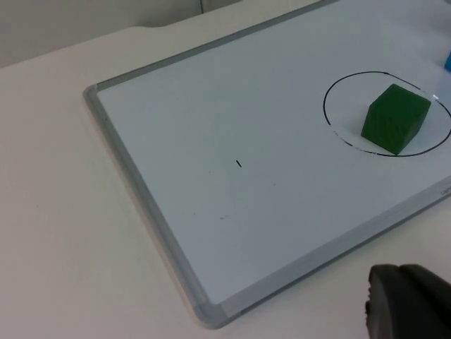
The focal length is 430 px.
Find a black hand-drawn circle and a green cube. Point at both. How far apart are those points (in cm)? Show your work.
Black hand-drawn circle: pixel (338, 130), depth ≈ 52.9 cm
Green cube: pixel (394, 119), depth ≈ 47.0 cm
Offset in the image plane ≈ 4.6 cm
Depth offset = 52.9 − 47.0 = 5.9 cm
Distance = √(offset in the image plane² + depth offset²) = √(4.6² + 5.9²) = 7.5 cm
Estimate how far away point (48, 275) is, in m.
0.429
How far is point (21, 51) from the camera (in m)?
0.671
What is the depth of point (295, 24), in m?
0.684
